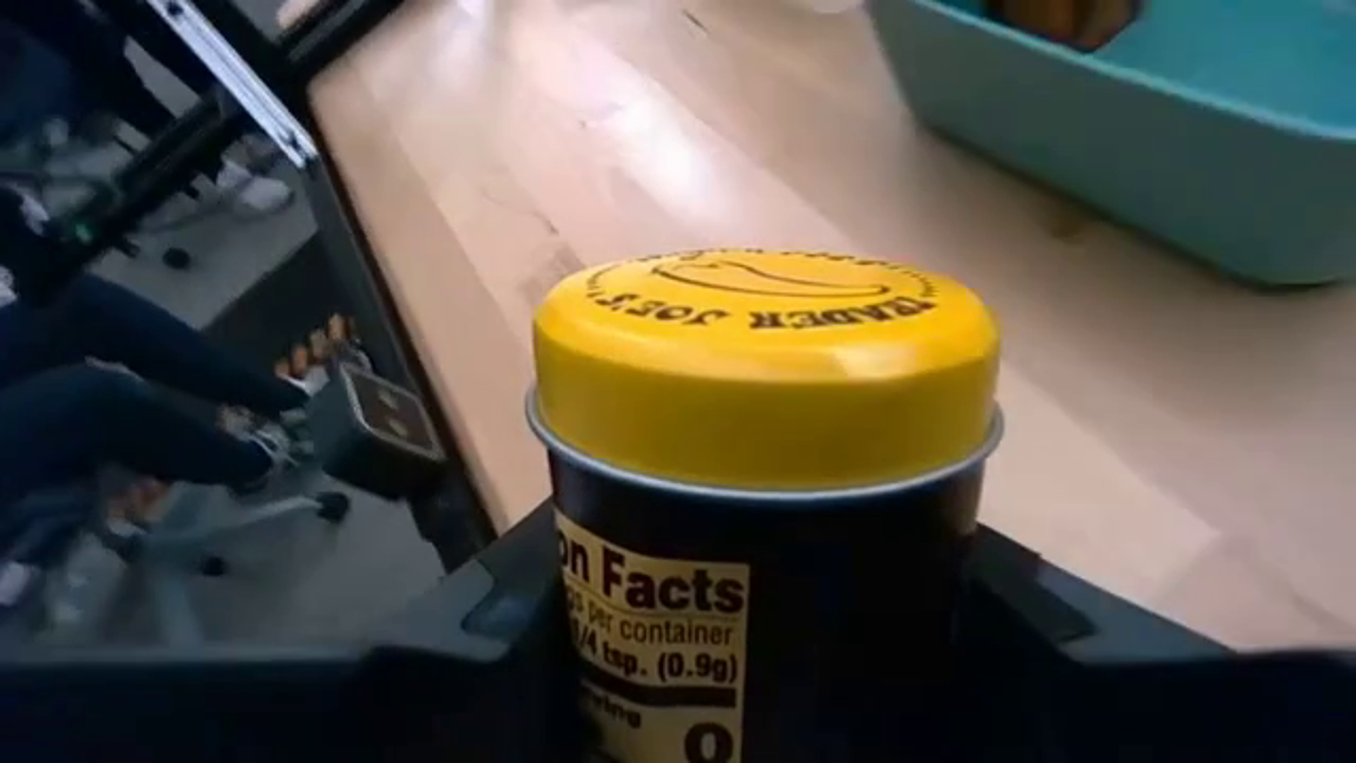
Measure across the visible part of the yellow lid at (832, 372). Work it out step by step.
Actual size: about 4.3 cm
Opposite edges: (535, 359), (996, 380)
Size in pixels = sqrt((996 - 535)^2 + (380 - 359)^2) = 461 px
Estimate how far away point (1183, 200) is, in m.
0.198
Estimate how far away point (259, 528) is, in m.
1.648
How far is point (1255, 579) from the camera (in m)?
0.182
